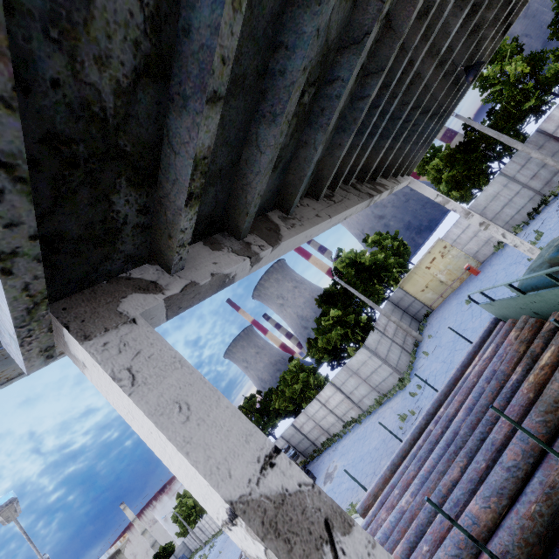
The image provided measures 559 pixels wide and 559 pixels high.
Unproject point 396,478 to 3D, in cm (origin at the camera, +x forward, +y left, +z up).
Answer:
(586, -246, -417)

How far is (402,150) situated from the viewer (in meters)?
8.86

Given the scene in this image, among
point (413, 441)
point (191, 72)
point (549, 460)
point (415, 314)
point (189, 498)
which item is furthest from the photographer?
point (189, 498)

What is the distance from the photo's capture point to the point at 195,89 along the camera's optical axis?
157 cm

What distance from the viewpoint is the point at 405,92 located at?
648 centimetres

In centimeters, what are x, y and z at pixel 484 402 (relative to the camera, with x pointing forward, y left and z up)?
(496, -363, -218)

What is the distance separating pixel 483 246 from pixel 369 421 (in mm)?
16615

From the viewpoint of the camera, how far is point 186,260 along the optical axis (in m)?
2.55

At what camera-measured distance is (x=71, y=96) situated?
4.18 feet

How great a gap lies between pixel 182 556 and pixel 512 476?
279 feet

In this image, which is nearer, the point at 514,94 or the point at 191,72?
the point at 191,72

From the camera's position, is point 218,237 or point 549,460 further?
point 549,460

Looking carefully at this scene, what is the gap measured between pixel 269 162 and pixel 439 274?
26.6m

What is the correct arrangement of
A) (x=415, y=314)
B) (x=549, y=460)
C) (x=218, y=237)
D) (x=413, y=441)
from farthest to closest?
1. (x=415, y=314)
2. (x=413, y=441)
3. (x=549, y=460)
4. (x=218, y=237)

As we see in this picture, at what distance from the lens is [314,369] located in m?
29.1

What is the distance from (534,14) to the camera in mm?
58625

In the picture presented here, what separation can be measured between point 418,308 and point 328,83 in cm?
2750

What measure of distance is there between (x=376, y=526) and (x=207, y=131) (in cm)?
722

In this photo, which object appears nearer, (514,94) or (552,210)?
(552,210)

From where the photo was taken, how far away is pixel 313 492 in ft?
5.04

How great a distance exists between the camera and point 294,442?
3047 cm

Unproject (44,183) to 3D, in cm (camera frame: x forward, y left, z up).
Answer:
(139, 117, 48)

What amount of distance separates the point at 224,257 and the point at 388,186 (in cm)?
754
